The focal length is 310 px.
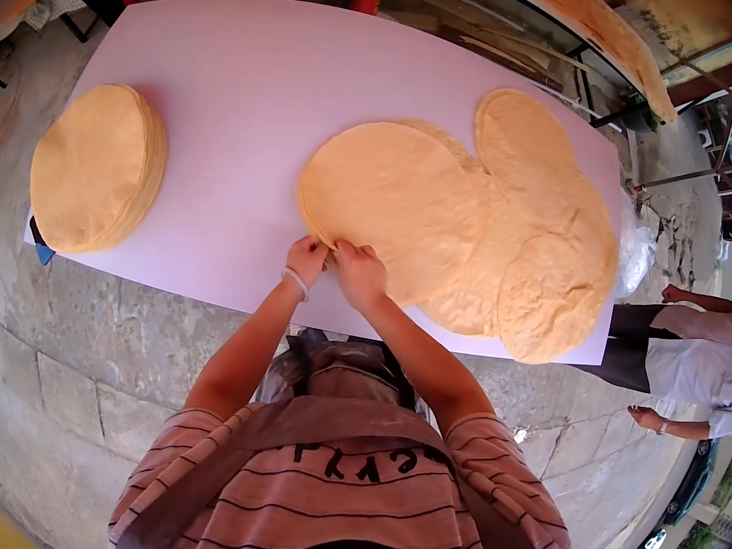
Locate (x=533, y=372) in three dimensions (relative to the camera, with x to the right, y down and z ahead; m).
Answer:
(0.972, 0.564, 1.504)

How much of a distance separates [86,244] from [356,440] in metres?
0.577

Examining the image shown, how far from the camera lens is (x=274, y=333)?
42.5 cm

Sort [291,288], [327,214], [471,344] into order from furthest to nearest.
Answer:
[471,344] → [327,214] → [291,288]

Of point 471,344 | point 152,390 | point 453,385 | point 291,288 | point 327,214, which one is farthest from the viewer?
point 152,390

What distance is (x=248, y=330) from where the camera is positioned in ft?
1.287

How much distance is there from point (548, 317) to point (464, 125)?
0.526 metres

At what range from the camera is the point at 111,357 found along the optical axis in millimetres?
1079

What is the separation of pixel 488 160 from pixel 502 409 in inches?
60.95

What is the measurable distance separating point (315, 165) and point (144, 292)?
3.732ft

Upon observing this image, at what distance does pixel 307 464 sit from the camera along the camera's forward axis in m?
0.208

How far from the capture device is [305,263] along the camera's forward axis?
0.472 m

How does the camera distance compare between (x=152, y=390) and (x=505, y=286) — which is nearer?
(x=505, y=286)

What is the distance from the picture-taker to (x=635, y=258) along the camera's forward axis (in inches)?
39.59

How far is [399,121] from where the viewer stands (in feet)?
1.902

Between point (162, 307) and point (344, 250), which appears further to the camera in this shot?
point (162, 307)

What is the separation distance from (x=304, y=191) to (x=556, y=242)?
2.058 feet

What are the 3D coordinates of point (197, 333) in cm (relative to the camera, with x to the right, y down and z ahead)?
(-72.7, 26.1, 115.9)

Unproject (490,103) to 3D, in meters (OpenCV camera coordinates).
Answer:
(0.325, -0.437, 0.647)

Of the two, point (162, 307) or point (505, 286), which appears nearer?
point (505, 286)

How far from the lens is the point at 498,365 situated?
1549 millimetres

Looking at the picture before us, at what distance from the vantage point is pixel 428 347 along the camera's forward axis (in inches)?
16.30

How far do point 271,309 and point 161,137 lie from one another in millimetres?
433
